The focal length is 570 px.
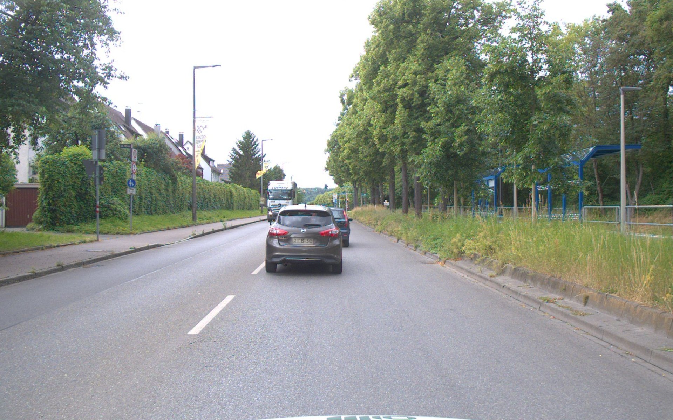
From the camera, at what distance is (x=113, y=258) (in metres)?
17.3

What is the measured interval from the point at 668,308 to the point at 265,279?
763 cm

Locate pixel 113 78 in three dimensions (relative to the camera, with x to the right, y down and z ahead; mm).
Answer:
(-6513, -3464, 16109)

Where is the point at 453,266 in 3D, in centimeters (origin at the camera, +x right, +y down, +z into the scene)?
(297, 154, 1511)

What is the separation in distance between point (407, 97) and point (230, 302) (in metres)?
21.9

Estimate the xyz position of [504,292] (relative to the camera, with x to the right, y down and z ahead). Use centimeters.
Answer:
(305, 155, 1066)

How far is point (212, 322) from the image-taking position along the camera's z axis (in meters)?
7.49

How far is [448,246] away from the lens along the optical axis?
54.8ft

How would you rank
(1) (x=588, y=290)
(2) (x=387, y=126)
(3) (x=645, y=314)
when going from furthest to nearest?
(2) (x=387, y=126), (1) (x=588, y=290), (3) (x=645, y=314)

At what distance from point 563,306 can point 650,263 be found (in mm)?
1302

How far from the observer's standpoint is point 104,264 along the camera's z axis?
1565cm

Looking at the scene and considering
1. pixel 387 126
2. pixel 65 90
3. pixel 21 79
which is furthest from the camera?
pixel 387 126

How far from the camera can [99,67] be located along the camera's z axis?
60.1 ft

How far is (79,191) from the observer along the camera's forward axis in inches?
1120

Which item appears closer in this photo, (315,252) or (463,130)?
(315,252)

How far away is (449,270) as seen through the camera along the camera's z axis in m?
14.2

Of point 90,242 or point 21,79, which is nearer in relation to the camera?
point 21,79

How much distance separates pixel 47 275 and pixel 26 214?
2156cm

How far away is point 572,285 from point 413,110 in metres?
23.2

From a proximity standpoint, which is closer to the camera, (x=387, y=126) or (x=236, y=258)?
(x=236, y=258)

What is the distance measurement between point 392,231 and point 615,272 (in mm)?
20710

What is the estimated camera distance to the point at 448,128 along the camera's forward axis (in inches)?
910

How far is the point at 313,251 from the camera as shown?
12.2 meters
